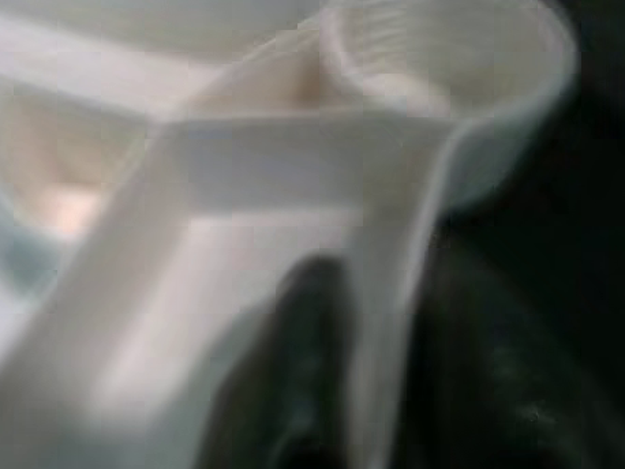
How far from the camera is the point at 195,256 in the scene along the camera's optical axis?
133 millimetres

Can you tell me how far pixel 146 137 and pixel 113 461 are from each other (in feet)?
0.232

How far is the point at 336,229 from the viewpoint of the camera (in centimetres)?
13.0

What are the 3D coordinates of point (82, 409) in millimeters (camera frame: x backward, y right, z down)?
(-108, -44, 33)

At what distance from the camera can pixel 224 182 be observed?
13.3cm

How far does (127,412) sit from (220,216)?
0.163 feet

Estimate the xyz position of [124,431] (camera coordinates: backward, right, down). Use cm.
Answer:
(-10.7, -3.5, 3.7)

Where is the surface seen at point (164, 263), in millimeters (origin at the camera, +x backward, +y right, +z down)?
(-129, -34, 7)

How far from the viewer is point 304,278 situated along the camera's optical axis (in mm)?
84

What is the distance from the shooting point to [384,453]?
0.238 ft

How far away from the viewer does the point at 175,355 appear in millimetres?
116

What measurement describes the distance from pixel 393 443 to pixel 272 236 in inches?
2.73

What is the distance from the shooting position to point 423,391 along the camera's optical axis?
0.071 metres

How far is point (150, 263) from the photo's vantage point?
0.415 ft

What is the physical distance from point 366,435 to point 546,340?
2.6 cm

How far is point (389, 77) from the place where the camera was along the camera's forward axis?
0.500 feet
